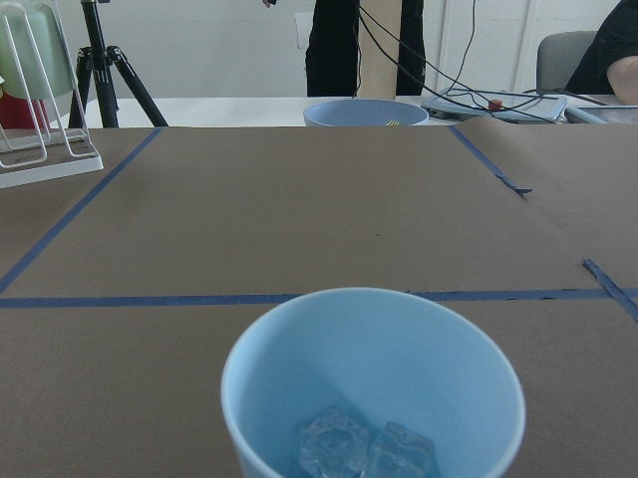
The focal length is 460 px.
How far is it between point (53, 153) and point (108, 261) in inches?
10.61

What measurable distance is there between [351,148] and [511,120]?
22.99 inches

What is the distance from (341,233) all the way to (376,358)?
0.22 meters

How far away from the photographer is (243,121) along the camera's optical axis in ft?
3.45

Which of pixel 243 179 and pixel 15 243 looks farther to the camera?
pixel 243 179

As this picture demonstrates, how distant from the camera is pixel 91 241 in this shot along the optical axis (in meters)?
0.36

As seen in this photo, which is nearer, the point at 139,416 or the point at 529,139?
the point at 139,416

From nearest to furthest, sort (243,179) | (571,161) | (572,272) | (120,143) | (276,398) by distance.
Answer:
(276,398)
(572,272)
(243,179)
(571,161)
(120,143)

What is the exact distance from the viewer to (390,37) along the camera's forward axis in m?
1.12

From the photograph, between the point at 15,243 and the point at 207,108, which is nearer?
the point at 15,243

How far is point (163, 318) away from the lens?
0.28 m

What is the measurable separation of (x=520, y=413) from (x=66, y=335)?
0.25 meters

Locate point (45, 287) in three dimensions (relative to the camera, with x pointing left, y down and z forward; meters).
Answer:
(0.181, 0.030, 0.306)

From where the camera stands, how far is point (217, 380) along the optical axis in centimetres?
23.5

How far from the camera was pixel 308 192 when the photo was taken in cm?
44.2

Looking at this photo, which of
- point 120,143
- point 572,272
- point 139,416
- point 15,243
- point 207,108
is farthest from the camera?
point 207,108

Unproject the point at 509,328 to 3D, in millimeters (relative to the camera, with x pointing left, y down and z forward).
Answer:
(-111, 50, 270)

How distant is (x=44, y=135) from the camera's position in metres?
0.55

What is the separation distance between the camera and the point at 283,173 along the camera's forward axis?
1.595 ft

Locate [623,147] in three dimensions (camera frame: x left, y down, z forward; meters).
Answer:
(-0.368, -0.114, 0.559)

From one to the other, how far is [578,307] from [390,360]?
18.9 cm

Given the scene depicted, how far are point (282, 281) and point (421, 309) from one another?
177mm

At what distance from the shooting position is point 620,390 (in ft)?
0.75
